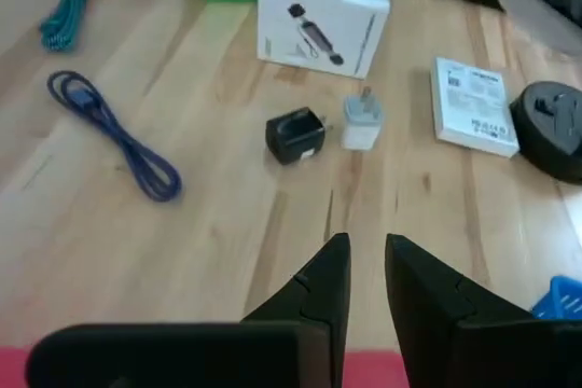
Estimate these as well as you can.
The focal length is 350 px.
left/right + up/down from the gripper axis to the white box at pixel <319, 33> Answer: 3.1 centimeters left / 7.9 centimeters up.
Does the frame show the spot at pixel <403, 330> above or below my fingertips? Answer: Below.
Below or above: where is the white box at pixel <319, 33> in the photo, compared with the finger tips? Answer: Above.
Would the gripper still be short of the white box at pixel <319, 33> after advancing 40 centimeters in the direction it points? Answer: No.
